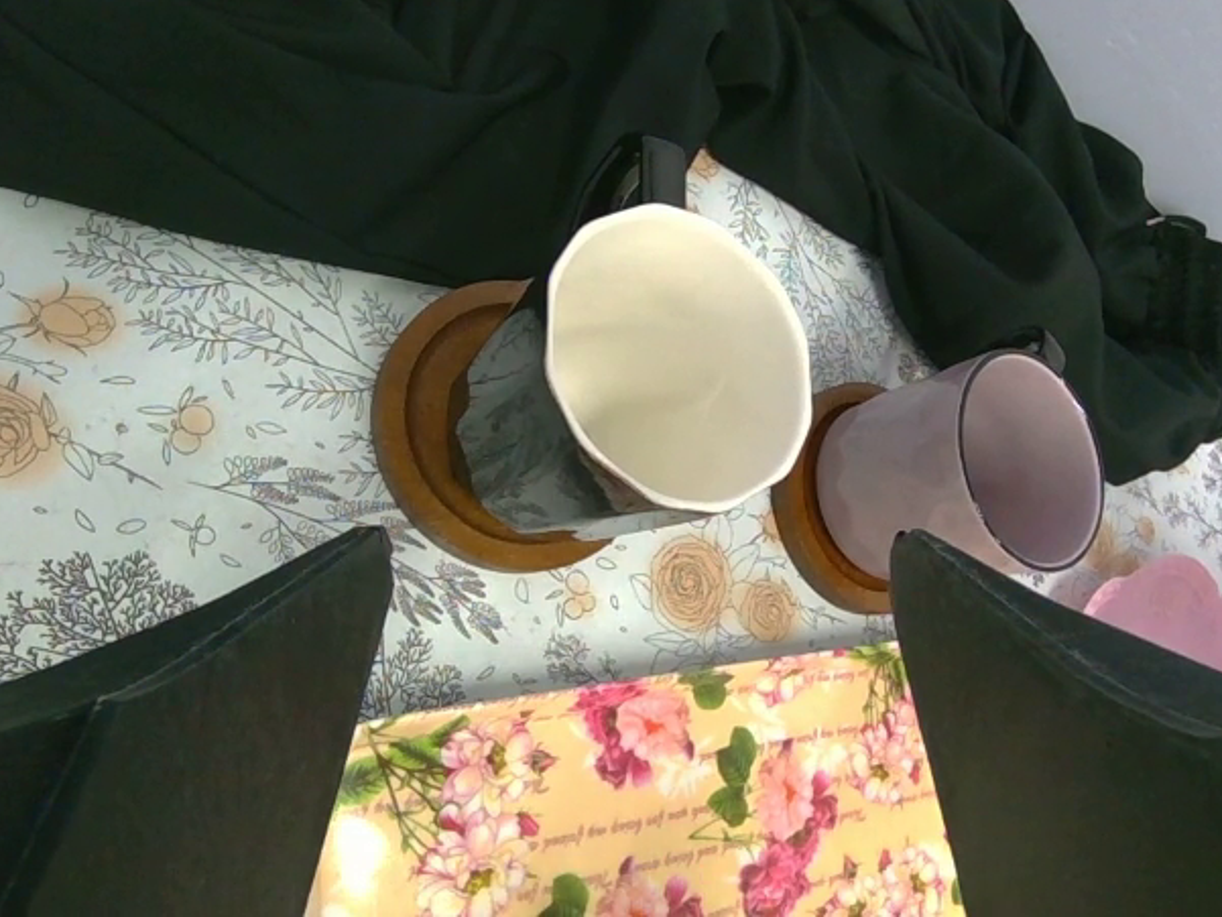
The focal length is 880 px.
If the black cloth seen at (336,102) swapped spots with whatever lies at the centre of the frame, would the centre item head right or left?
Left
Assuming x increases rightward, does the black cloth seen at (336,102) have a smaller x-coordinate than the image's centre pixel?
Yes
